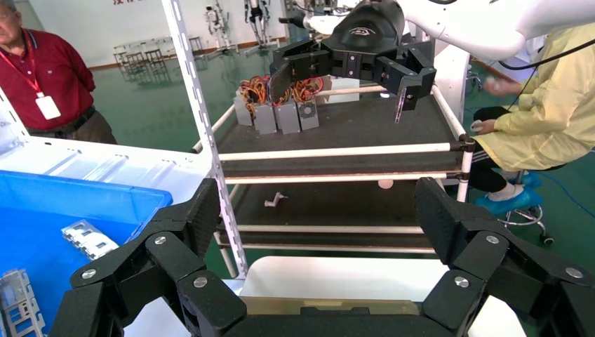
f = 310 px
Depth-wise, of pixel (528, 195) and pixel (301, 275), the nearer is pixel (301, 275).
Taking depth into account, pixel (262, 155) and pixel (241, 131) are thirty-eight centimetres apart.
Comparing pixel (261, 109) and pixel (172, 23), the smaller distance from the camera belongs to pixel (172, 23).
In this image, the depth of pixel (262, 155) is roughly one hundred twenty-two centimetres.
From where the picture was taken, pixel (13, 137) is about seventy-one centimetres away.
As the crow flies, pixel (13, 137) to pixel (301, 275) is seventy-six centimetres.
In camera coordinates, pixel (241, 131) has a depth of one hundred fifty-four centimetres.
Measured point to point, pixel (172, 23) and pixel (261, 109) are ninety-three centimetres apart.
